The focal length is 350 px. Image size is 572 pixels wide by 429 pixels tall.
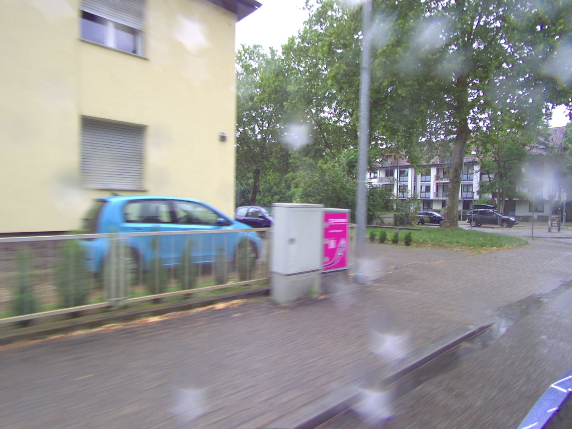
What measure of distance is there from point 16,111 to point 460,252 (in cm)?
1170

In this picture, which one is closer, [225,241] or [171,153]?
[225,241]

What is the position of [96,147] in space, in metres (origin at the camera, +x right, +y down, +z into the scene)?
(-4.23, -1.43, 7.80)

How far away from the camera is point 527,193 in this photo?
44927 mm

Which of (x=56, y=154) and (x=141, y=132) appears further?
(x=141, y=132)

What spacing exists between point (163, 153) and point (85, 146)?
167 cm

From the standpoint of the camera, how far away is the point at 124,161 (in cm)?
824

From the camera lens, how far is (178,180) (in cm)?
887

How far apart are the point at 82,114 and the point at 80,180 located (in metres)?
1.35

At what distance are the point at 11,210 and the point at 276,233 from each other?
525cm

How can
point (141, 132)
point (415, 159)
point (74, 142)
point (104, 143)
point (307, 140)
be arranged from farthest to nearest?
point (307, 140), point (415, 159), point (141, 132), point (104, 143), point (74, 142)

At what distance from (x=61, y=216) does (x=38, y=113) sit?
6.53 ft

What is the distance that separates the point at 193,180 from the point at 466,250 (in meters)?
8.81

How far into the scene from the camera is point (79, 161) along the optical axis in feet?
24.1

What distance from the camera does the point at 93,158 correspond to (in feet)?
25.5

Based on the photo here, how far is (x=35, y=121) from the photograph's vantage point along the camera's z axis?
6.78m

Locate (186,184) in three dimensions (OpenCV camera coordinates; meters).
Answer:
(-2.56, -0.75, 9.05)

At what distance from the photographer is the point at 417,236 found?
1372 centimetres

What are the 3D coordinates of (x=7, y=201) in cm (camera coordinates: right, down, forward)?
(-524, -24, 655)

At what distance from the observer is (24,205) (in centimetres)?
672

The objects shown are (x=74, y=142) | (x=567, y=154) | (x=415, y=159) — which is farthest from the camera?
(x=567, y=154)

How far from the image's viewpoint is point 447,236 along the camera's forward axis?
14.6 m

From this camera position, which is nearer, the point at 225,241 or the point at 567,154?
the point at 225,241
